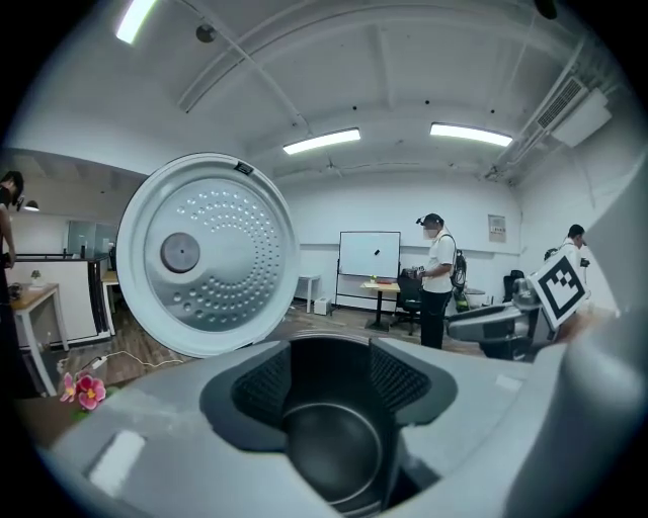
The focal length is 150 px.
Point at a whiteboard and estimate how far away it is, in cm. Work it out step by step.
Position in the image: (358, 247)
Endpoints: (339, 254), (399, 254)
Size in pixels = 399 - 339 = 60 px
Actual size: about 116.4 cm
Depth = focal length * actual size / size in pixels = 150 * 116.4 / 60 = 291.0 cm
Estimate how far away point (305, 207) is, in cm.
348.3
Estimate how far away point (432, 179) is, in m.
2.53
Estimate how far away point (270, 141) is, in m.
2.36
